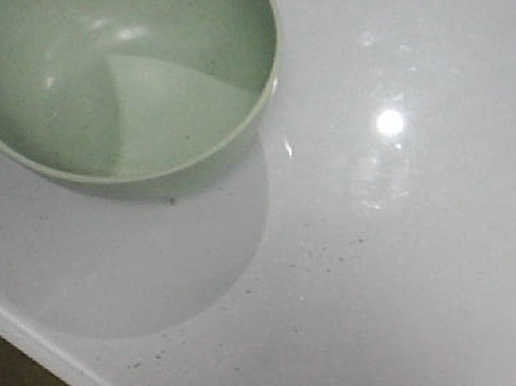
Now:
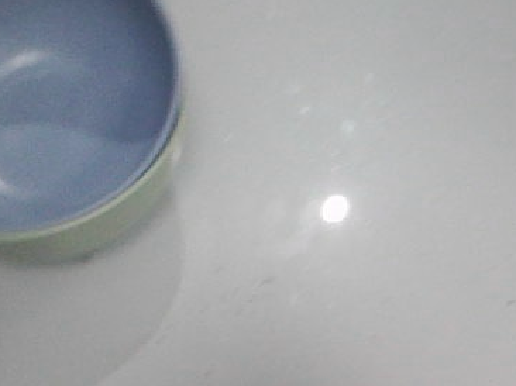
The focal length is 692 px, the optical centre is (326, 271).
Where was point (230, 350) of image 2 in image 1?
[313, 307]
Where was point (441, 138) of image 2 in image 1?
out of view
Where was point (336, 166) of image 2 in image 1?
[433, 120]
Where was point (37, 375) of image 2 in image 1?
[124, 316]
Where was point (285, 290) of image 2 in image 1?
[372, 250]
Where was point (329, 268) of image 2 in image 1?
[418, 230]
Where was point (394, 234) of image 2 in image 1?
[488, 199]
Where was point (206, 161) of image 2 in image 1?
[298, 104]
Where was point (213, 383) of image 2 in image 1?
[295, 340]
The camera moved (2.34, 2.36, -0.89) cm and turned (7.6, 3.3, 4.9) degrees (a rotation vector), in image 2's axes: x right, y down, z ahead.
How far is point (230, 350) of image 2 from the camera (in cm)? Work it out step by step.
Same point in image 1: (313, 307)
Lens distortion: small
Without the rotation = (313, 307) rotated by (-7.6, -3.3, -4.9) degrees = (280, 403)
Parallax in y = 403 - 350 = 53 px
Pixels from centre = 403 - 271 = 132 px
Depth = (focal length * move down - pixels from centre * move ahead) / parallax = (692 * 2.36 - 132 * (-0.89)) / 53 = (1633.12 - (-117.48)) / 53 = 1750.6 / 53 = 33.0 cm
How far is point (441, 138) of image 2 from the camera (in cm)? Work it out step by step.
Same point in image 1: out of view, so can't triangulate
Estimated depth: about 38.6 cm
